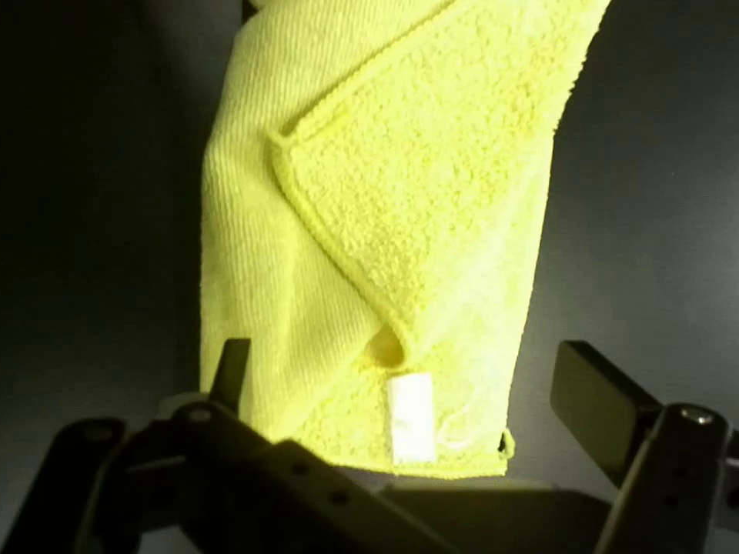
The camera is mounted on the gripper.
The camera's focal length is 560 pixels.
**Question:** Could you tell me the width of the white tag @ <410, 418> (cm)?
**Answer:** 1.9 cm

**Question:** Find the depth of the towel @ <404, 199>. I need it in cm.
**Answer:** 21.1 cm

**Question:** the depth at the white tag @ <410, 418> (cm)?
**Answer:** 22.7 cm

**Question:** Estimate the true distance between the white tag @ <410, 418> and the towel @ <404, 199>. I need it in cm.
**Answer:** 8.7 cm

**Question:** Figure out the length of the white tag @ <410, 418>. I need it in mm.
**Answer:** 38 mm

